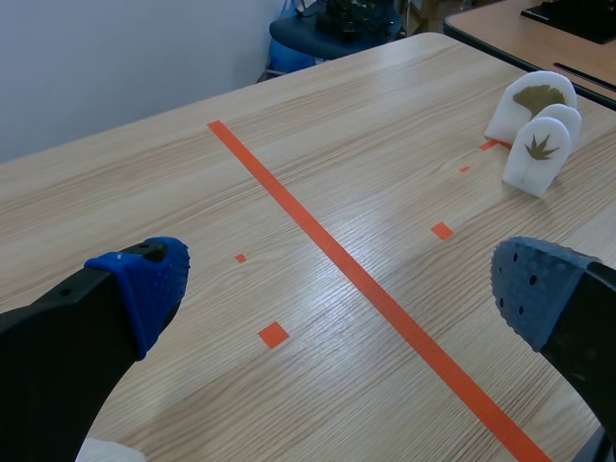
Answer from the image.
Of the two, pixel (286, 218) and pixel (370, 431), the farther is pixel (286, 218).
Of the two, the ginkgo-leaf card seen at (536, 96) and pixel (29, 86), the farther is pixel (29, 86).
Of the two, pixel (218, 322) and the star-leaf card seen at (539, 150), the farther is the star-leaf card seen at (539, 150).
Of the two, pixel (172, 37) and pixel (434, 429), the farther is pixel (172, 37).
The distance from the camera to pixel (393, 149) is 0.510 m.
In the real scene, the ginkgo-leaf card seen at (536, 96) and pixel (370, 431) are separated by 0.449 m, point to point.
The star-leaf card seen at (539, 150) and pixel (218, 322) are 0.393 m apart.
